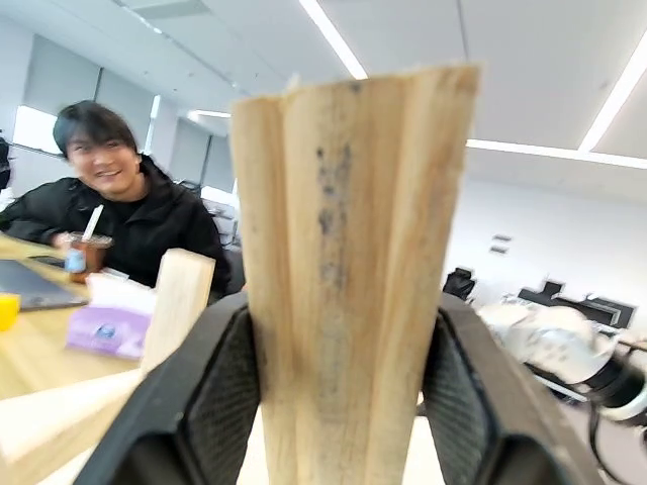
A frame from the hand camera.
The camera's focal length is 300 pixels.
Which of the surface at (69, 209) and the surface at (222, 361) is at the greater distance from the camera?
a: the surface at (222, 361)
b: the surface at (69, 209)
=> b
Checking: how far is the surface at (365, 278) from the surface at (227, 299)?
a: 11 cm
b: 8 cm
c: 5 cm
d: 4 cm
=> d
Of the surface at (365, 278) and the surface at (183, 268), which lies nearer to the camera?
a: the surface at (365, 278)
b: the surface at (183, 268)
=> a
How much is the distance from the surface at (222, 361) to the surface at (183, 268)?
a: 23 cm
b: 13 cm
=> a
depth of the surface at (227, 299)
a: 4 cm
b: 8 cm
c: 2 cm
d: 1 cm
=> b
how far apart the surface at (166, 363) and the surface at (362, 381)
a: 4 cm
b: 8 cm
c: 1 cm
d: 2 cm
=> a
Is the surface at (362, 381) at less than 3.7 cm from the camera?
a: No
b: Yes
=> a
